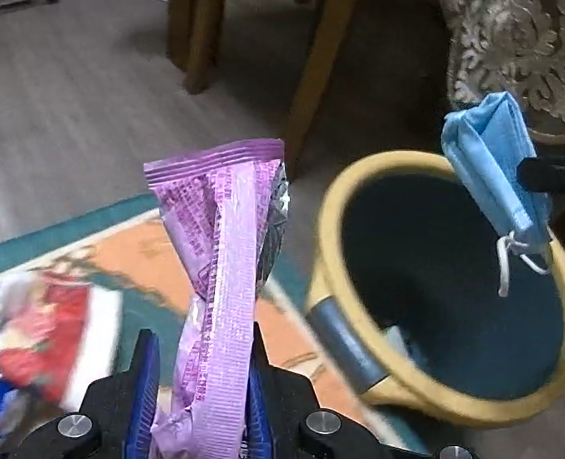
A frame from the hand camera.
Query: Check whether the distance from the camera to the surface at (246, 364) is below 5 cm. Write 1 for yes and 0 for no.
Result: 0
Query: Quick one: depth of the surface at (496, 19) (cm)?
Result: 37.3 cm
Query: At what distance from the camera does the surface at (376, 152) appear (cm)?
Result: 86.3 cm
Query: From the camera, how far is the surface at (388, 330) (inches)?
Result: 19.9 in
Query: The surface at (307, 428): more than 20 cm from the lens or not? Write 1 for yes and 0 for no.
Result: 0
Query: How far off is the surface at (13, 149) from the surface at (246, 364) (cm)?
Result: 75.9 cm
